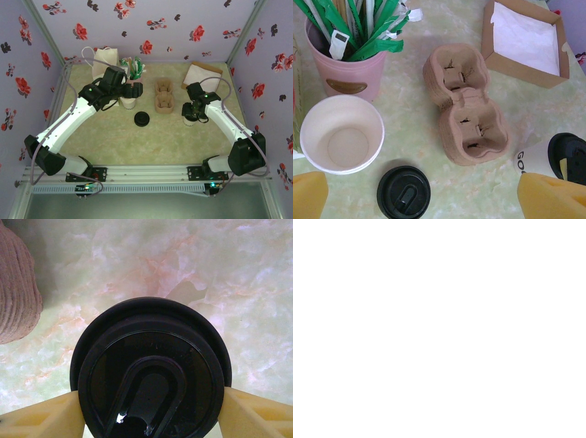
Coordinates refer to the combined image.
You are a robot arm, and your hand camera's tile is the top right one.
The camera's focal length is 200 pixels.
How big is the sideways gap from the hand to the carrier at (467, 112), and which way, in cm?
Right: 7.5 centimeters
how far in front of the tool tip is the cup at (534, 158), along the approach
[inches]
8.1 inches
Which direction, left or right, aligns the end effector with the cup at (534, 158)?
Right
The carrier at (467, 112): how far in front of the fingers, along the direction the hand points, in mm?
235 millimeters
